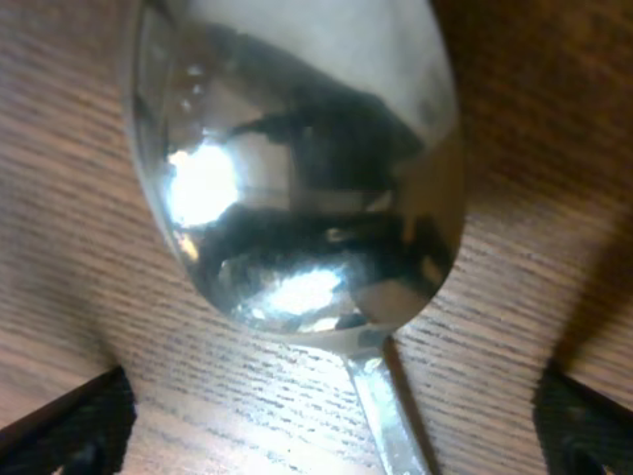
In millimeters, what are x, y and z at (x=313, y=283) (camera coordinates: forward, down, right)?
(58, 6, 0)

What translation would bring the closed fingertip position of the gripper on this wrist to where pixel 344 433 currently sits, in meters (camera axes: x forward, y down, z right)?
(0.010, 0.014, 0.005)

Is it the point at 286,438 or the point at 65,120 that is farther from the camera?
the point at 286,438

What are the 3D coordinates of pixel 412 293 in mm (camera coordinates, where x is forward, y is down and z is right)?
(60, 8, 14)

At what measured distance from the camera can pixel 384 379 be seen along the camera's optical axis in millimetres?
84

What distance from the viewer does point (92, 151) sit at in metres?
0.068

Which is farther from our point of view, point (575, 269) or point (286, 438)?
point (286, 438)

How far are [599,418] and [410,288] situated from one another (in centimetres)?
4.4

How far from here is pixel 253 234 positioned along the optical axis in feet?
0.183

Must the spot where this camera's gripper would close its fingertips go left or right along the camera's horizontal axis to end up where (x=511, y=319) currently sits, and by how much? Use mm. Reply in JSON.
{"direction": "right", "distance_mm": 36}

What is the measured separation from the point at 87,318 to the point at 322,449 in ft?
0.212

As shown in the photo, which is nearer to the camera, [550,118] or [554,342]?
[550,118]

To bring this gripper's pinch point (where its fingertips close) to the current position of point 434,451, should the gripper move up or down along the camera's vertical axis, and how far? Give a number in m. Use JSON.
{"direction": "down", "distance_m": 0.020}

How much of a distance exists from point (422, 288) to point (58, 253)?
0.065 m

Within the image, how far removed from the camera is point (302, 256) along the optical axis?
0.056 metres

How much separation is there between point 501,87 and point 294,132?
0.106ft

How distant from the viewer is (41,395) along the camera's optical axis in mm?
101

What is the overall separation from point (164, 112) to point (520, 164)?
0.053 meters

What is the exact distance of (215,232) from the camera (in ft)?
0.186

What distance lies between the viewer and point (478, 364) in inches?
3.58

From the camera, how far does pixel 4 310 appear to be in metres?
0.087

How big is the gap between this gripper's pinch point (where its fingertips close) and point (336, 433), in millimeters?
17

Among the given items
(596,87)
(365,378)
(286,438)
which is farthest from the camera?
(286,438)

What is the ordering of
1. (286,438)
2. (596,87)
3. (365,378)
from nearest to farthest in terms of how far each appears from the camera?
(596,87)
(365,378)
(286,438)

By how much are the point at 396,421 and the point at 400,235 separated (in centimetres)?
5.3

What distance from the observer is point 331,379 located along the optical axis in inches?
3.73

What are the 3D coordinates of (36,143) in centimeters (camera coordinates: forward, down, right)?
(6.7, -1.5, -4.3)
